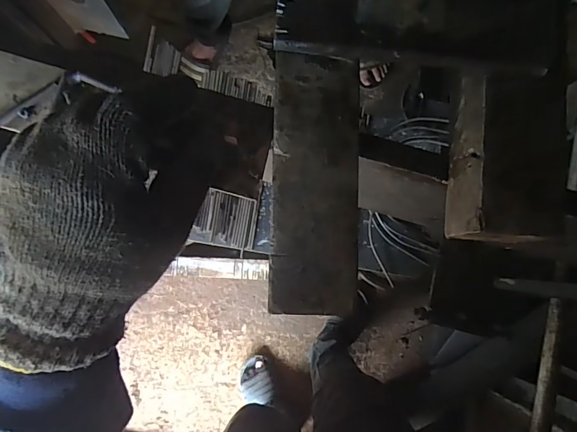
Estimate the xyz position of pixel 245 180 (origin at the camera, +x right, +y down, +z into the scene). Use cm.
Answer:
(-2.8, -2.3, 26.4)

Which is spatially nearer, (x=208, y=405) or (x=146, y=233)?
(x=146, y=233)

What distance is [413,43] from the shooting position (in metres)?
0.23

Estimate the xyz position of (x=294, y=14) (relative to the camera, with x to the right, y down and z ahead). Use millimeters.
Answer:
(3, -113, 227)

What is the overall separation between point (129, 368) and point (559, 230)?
1191 millimetres

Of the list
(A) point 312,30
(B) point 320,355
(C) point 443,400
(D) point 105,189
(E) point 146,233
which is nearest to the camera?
(D) point 105,189

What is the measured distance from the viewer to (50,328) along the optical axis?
0.20 m

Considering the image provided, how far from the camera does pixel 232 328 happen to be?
1187mm

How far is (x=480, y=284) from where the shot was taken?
792 millimetres

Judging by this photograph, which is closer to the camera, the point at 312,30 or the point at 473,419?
the point at 312,30

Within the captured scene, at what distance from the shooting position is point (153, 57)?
32.94 inches

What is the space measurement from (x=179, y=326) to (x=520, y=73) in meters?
1.12

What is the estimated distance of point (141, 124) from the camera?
0.19 metres

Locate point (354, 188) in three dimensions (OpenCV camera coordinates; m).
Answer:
(0.038, -0.016, 0.231)

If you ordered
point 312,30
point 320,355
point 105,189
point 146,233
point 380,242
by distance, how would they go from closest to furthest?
point 105,189 < point 146,233 < point 312,30 < point 380,242 < point 320,355

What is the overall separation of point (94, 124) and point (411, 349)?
1174 millimetres

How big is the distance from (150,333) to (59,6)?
0.86 meters

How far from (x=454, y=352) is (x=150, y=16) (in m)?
1.31

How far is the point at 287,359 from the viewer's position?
1.18m

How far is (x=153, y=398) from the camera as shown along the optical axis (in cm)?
116.1

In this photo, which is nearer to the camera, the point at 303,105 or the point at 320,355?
the point at 303,105

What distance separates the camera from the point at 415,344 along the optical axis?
1184 mm

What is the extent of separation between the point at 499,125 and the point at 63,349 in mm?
263
